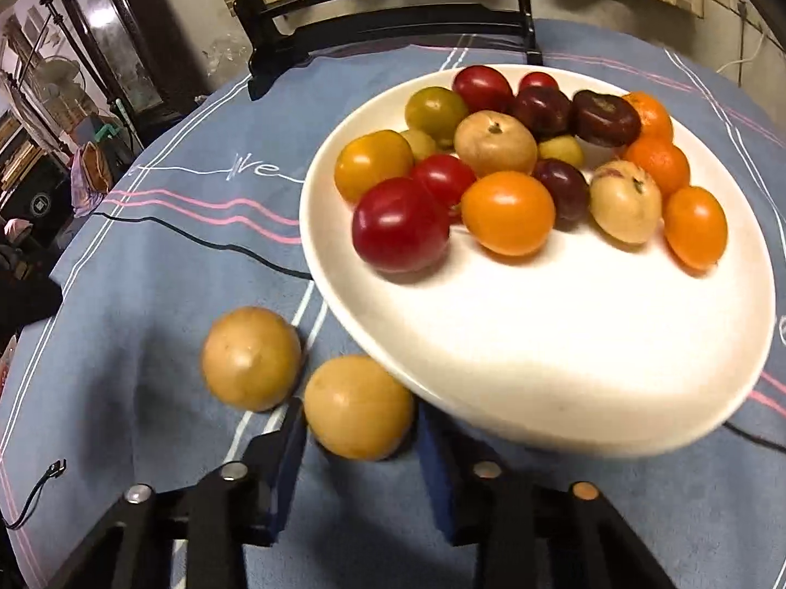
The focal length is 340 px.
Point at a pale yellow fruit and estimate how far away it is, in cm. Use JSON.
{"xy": [359, 410], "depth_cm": 10.2}
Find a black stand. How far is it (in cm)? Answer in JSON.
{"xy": [276, 52], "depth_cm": 34.6}
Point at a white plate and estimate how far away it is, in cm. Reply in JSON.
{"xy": [590, 346], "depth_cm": 11.0}
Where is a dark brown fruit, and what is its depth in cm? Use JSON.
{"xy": [541, 109], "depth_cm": 12.4}
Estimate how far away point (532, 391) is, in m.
0.105
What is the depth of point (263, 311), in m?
0.140
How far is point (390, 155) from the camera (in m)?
0.138
